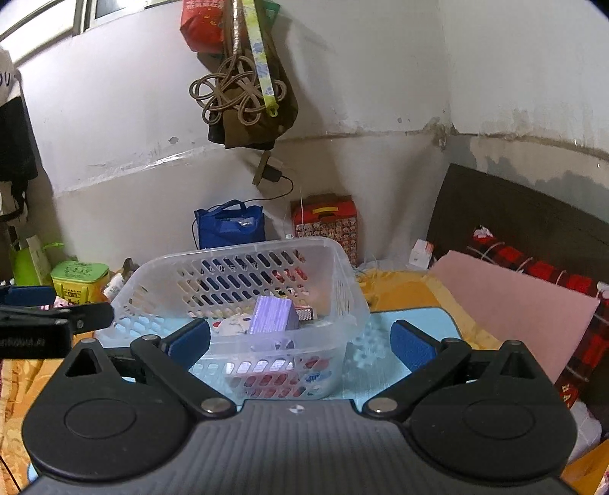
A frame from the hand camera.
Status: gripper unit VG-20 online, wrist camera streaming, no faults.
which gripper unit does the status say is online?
The status says gripper unit VG-20 is online.
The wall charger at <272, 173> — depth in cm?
100.0
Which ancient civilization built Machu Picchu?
The Inca
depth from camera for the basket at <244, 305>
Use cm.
40.5
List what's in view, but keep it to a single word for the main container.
Basket
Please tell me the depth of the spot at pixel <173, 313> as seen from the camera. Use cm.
39.8
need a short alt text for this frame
Gripper facing a white plastic basket
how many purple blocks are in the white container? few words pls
Just one
